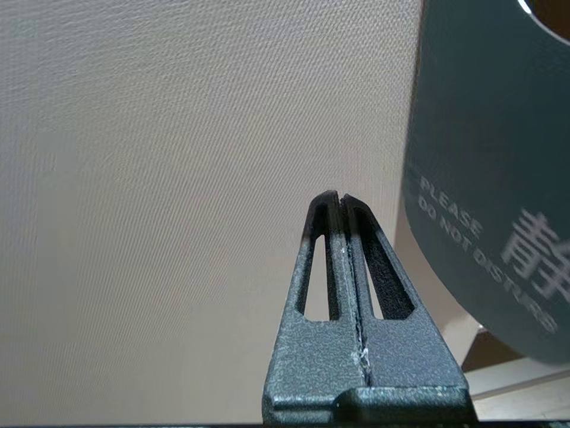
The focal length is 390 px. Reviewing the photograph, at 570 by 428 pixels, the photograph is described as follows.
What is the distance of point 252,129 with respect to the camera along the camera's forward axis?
170 mm

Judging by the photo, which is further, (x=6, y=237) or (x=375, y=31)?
(x=6, y=237)

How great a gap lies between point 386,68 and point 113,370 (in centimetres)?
26.2

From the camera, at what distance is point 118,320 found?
9.39 inches

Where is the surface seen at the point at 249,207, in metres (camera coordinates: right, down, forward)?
(-0.018, -0.003, 0.200)

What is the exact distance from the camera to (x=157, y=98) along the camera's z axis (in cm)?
15.3

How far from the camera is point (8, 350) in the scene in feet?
0.78

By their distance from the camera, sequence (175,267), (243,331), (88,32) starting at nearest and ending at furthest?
(88,32)
(175,267)
(243,331)

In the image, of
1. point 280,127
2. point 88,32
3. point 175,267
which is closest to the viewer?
point 88,32

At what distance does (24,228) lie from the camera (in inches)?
7.12

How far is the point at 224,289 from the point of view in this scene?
9.44 inches

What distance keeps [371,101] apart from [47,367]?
26.0 centimetres

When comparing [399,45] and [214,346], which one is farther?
[214,346]

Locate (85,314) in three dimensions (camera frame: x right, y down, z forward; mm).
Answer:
(-116, 59, 229)

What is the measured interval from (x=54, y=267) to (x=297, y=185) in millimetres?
130

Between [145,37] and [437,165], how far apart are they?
13.0 centimetres

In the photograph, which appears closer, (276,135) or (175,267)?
(276,135)

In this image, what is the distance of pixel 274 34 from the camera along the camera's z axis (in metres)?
0.15

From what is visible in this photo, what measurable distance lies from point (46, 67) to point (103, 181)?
0.05 metres

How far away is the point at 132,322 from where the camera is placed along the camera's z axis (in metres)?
0.24

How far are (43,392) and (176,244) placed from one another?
17.3cm

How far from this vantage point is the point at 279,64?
6.04 inches

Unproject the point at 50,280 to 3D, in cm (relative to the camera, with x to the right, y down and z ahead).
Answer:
(-12.2, 3.5, 20.6)
